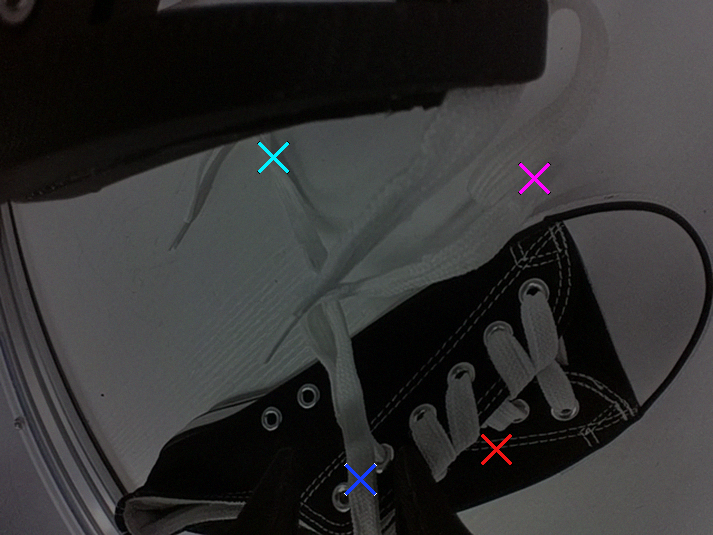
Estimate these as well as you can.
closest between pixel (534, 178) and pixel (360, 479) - pixel (360, 479)
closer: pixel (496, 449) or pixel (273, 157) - pixel (496, 449)
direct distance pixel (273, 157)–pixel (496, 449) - 16.0 centimeters
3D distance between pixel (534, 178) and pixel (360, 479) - 13.1 centimeters
